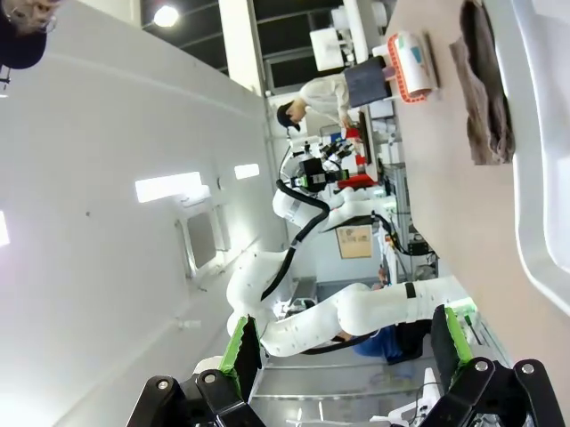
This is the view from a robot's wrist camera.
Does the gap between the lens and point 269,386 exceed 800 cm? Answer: nope
